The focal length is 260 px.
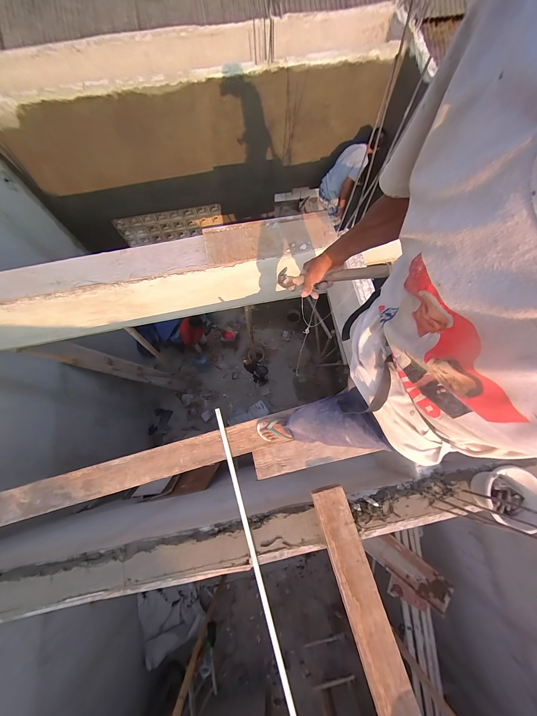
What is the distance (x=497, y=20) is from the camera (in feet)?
0.553

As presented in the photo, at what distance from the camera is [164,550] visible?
3.935ft

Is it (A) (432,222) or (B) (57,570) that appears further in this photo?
(B) (57,570)

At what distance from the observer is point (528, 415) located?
20.6 cm

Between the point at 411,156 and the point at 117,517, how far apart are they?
2.864 m

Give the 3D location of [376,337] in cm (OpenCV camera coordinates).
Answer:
(19.3, -3.6, 46.7)

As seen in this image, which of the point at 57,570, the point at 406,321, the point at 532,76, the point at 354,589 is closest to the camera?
the point at 532,76

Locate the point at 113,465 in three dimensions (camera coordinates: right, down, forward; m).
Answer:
(-0.747, 0.520, 1.258)

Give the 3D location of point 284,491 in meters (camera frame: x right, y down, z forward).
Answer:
(0.131, 1.106, 2.164)

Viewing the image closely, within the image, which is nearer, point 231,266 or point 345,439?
point 345,439

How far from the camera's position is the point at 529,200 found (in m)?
0.156

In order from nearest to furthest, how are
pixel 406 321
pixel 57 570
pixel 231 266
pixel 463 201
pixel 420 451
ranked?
pixel 463 201 → pixel 406 321 → pixel 420 451 → pixel 57 570 → pixel 231 266

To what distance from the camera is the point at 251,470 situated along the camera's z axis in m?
2.533

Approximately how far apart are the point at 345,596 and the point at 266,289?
6.091 ft

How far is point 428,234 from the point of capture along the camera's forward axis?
23.8 centimetres

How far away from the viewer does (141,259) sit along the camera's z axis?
1793 mm

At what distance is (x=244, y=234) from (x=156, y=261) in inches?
24.92

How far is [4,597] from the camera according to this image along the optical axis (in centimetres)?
115.0

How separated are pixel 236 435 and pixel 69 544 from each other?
1652 millimetres

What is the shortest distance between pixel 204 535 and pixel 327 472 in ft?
4.253

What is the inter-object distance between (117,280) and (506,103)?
196.6cm

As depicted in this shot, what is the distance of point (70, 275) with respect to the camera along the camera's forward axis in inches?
68.42
